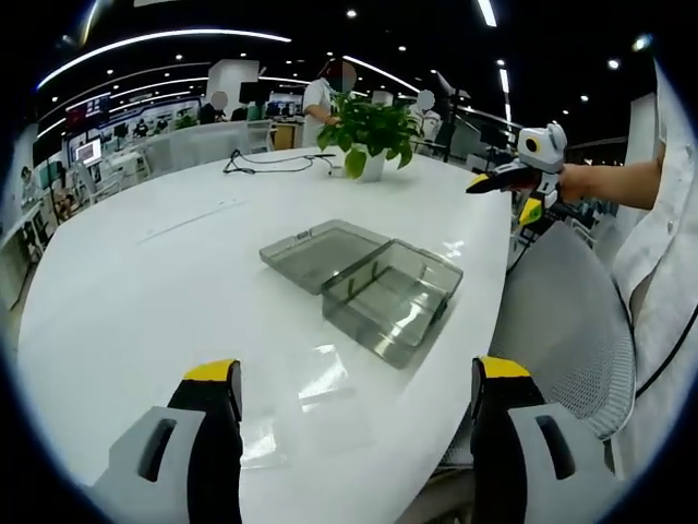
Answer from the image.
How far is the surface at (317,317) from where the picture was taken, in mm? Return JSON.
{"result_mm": 258}
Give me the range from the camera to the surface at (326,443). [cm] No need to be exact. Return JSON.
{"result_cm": 14}
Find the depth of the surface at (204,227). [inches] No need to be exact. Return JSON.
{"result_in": 15}
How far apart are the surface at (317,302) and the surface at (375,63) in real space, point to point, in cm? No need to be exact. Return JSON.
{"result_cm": 579}
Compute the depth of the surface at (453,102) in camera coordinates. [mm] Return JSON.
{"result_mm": 1708}
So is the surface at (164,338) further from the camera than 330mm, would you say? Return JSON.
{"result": false}
